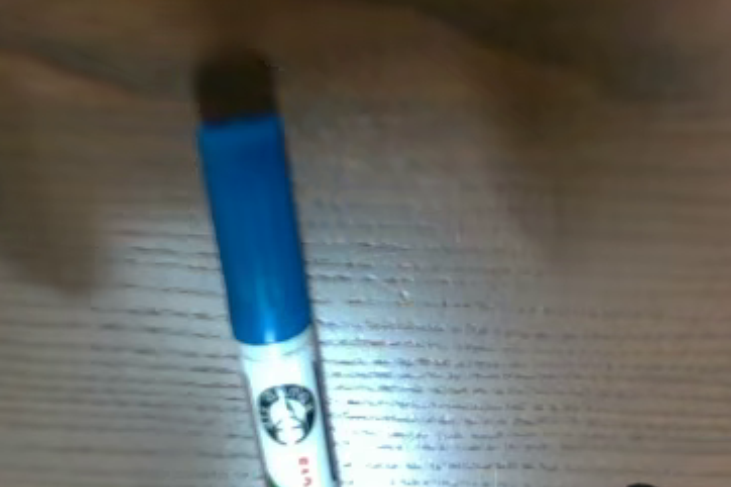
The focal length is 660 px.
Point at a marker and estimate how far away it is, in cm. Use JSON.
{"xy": [241, 134], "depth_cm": 10.4}
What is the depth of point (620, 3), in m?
0.109
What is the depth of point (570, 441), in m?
0.144
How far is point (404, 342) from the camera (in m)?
0.134
